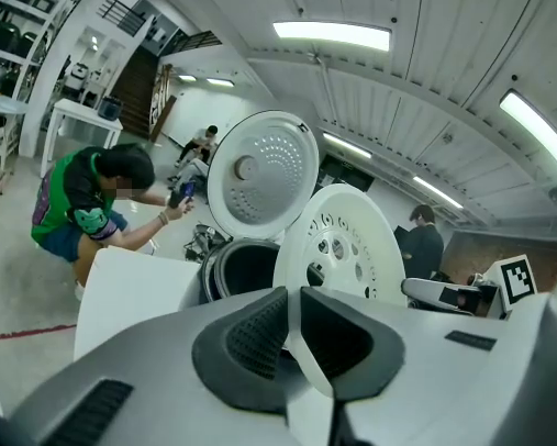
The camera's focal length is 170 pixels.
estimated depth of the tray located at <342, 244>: 0.183 m.
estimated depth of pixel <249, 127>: 0.235 m.
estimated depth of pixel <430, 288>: 0.154 m.
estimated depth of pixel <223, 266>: 0.245 m.
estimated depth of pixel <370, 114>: 2.272 m.
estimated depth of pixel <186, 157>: 2.852 m.
